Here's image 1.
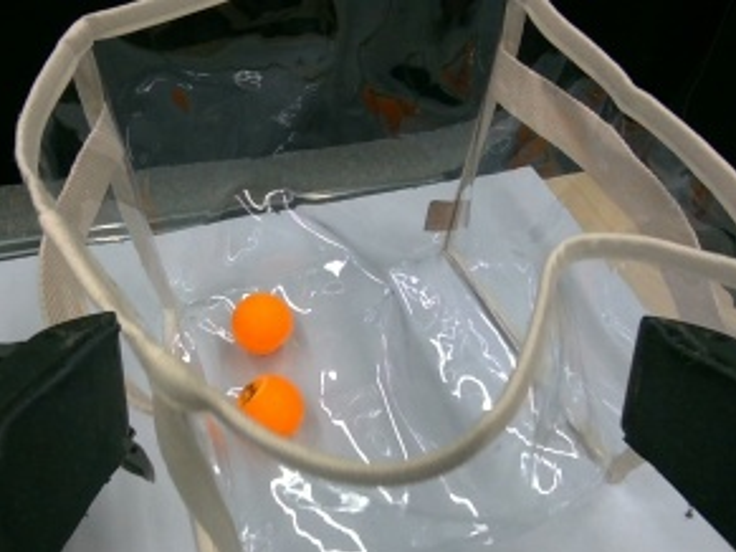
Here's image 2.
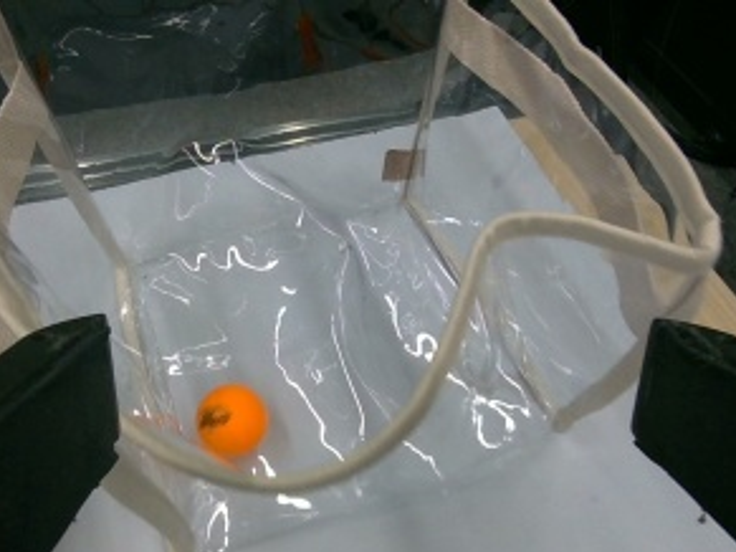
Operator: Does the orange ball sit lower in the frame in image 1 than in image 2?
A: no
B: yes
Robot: A
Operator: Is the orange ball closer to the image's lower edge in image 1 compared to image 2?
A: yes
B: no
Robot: B
